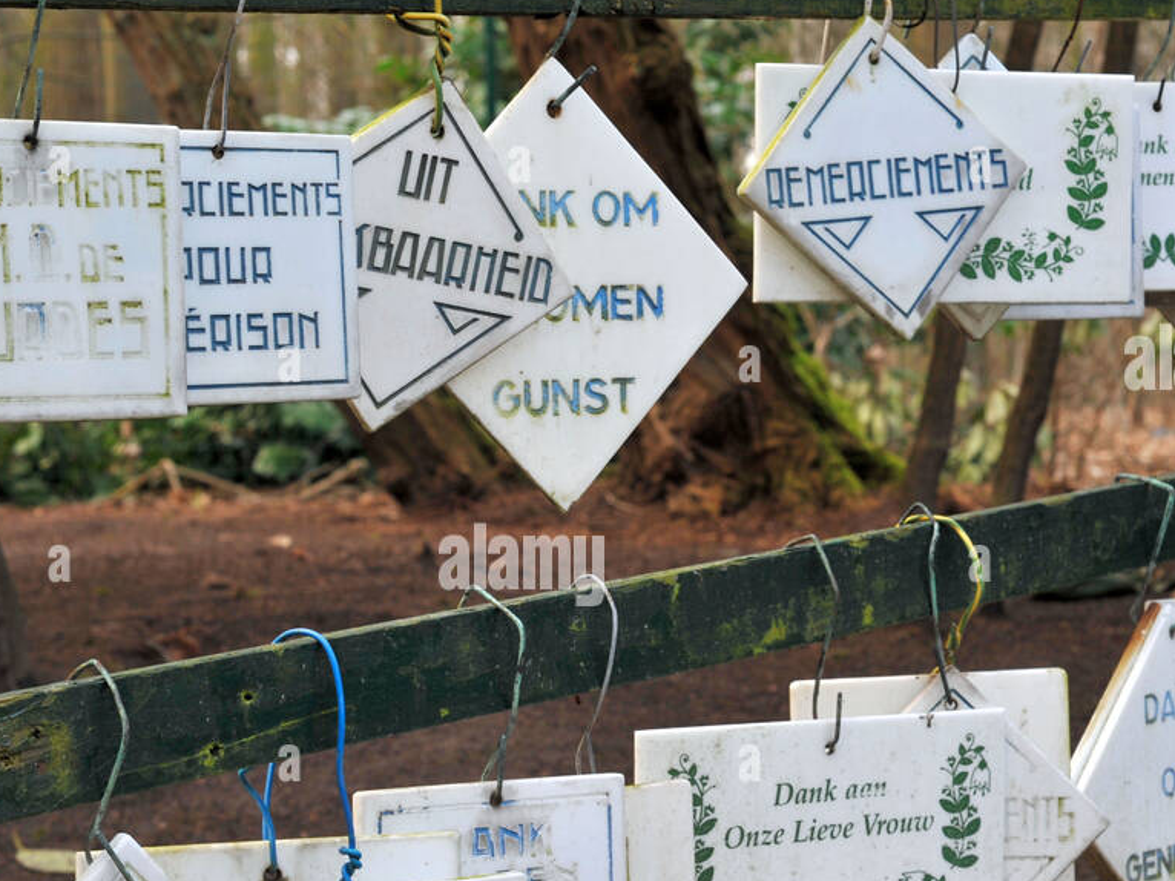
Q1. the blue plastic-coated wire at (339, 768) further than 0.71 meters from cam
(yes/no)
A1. yes

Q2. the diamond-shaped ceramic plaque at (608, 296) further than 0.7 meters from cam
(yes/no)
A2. yes

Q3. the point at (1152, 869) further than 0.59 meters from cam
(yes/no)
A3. yes

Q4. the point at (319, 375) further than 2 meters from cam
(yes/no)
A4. no

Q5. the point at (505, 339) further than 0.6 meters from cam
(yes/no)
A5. yes

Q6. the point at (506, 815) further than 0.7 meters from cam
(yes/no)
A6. yes

